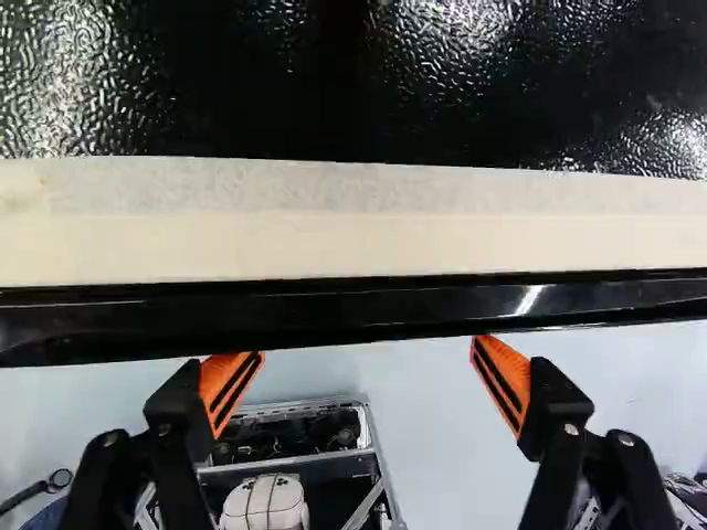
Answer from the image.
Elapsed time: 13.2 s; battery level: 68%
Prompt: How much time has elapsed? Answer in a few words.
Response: 13.2 s

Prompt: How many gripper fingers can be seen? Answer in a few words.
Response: Two fingers

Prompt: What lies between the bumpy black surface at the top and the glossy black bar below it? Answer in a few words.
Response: A pale beige strip

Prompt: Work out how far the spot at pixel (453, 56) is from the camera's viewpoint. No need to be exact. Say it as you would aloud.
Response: one hundred seventeen millimetres

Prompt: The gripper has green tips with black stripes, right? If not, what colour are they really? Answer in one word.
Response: Orange

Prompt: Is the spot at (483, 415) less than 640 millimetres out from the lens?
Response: nope

